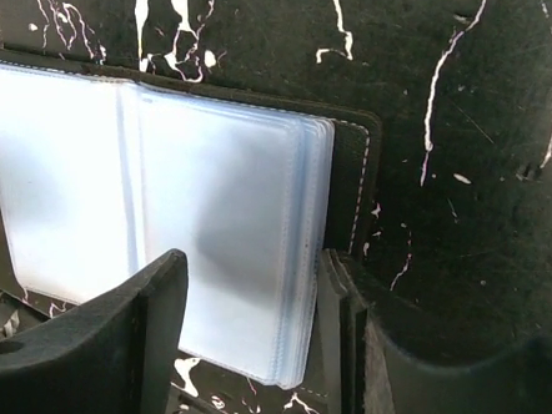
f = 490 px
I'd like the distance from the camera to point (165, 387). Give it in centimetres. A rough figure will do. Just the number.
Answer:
10
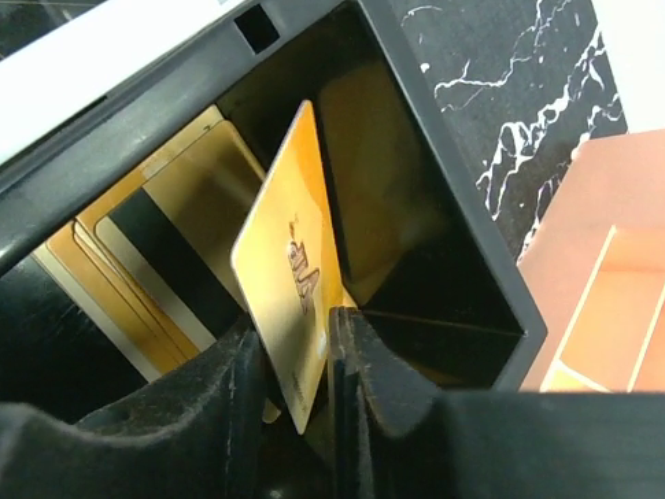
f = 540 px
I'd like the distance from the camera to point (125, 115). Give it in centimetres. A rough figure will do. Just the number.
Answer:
8
